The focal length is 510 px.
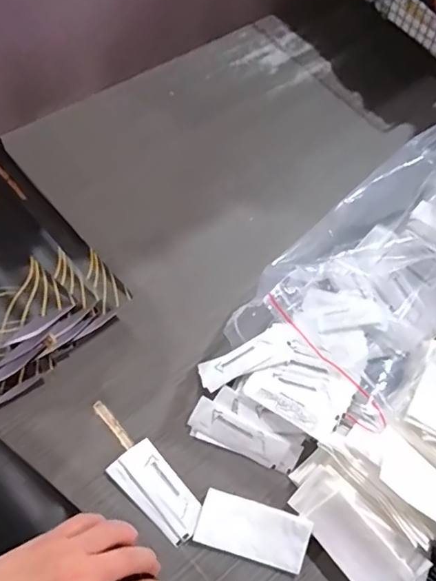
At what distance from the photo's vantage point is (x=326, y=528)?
16.41 inches

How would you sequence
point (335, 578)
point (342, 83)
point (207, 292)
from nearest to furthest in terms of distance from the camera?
point (335, 578)
point (207, 292)
point (342, 83)

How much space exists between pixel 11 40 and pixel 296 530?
23.08 inches

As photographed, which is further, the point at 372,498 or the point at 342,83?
the point at 342,83

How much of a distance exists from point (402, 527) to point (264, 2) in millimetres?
707

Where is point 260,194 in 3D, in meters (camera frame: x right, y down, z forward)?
(0.052, -0.108, 0.601)

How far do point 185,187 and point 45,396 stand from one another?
0.909ft

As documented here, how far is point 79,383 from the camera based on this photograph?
48.9 cm

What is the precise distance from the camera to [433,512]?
1.322 feet

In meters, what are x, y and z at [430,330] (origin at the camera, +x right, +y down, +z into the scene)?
(0.223, 0.043, 0.509)

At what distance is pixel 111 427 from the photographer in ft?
1.534

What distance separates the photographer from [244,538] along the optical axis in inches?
16.63

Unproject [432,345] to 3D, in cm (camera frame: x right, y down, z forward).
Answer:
(21.5, 5.6, 48.4)

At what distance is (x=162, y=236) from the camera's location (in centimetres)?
57.0

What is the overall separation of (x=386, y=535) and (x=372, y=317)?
0.215 meters

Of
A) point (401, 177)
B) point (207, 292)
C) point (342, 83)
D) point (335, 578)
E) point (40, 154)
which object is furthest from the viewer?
point (342, 83)

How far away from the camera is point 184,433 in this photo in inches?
18.46

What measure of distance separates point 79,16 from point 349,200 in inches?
14.79

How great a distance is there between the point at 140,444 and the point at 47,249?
208 millimetres

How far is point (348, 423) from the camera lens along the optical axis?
18.20 inches

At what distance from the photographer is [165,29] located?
2.266 feet

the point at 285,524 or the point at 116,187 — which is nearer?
the point at 285,524

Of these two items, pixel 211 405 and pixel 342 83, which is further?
pixel 342 83
